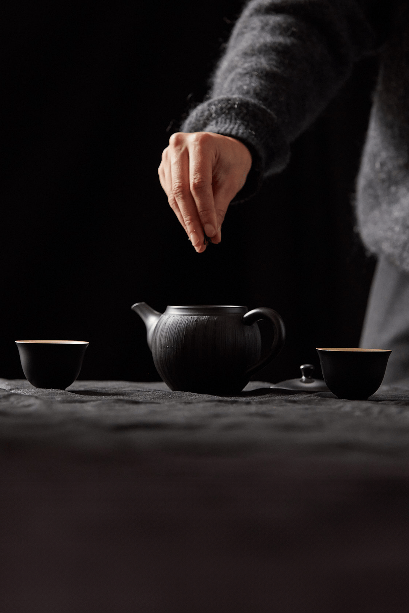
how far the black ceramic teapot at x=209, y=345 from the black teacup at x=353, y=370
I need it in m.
Approx. 0.153 m.
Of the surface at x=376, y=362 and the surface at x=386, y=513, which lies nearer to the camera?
The surface at x=386, y=513.
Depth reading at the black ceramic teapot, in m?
Approx. 0.887 m.
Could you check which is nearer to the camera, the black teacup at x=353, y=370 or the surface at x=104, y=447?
The surface at x=104, y=447.
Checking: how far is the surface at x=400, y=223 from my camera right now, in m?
Approx. 1.267 m.
